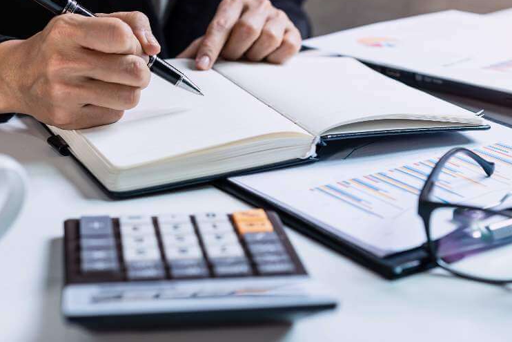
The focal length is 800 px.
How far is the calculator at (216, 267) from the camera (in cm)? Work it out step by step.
Edges: (61, 310), (336, 298)
Physical span: about 16.1 cm
Apparent span = sqrt((336 - 61)^2 + (310 - 298)^2) = 275 px
Distance from the camera = focal length * physical span / apparent span = 800 * 16.1 / 275 = 46.8 cm
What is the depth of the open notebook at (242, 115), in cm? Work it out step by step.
Edges: (95, 179), (468, 109)
Physical span: about 33.7 cm
Apparent span = sqrt((468 - 95)^2 + (179 - 109)^2) = 380 px
Distance from the camera = focal length * physical span / apparent span = 800 * 33.7 / 380 = 70.9 cm
